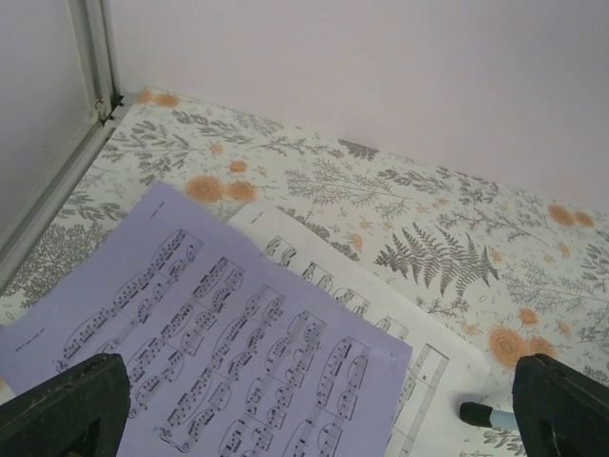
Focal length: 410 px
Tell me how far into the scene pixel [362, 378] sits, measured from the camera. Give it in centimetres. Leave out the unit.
36.7
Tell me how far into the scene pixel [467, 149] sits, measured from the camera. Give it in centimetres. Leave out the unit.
55.5
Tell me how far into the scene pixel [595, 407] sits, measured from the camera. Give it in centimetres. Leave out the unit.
6.6
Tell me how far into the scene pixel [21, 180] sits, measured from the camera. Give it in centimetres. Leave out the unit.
42.7
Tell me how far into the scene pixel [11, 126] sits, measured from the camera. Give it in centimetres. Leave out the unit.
39.3
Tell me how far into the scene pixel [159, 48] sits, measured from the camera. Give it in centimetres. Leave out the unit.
50.1
